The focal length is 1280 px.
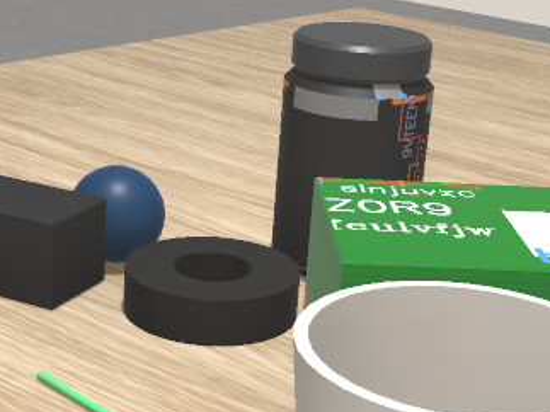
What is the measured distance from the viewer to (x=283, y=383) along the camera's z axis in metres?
0.459

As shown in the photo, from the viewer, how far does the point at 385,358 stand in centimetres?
29.0

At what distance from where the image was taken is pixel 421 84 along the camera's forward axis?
540 millimetres

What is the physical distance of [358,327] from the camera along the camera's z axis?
28.4 cm
